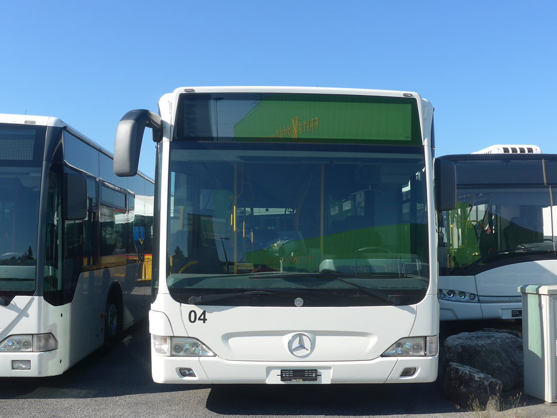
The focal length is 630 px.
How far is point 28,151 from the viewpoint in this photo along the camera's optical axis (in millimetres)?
6836

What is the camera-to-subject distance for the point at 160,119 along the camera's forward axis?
20.5 ft

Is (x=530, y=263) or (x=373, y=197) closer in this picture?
(x=373, y=197)

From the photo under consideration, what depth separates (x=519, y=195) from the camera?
33.8 ft

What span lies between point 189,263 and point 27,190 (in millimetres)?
2115

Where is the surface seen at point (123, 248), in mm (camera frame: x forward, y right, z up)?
(10125, -2481, -633)

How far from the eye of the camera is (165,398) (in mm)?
7079

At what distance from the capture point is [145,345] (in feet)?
35.1

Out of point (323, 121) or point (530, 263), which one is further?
point (530, 263)

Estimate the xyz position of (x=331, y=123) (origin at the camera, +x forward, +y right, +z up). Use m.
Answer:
(6.32, 0.53, 0.85)

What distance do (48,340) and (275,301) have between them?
8.30 feet

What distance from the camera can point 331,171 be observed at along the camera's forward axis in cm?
621

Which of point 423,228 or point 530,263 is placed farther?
point 530,263

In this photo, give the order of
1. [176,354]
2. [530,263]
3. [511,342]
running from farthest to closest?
1. [530,263]
2. [511,342]
3. [176,354]

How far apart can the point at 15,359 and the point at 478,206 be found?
7.35 m

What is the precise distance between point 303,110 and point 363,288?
1862mm

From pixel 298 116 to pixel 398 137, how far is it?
40.6 inches

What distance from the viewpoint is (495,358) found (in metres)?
7.43

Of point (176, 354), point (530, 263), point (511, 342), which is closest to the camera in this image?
point (176, 354)

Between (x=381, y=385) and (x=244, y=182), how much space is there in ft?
11.2

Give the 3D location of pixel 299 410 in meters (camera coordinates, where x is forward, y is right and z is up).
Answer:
(6.57, 0.22, -2.11)

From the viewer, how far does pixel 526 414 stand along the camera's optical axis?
20.4ft

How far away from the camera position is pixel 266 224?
6.00 metres
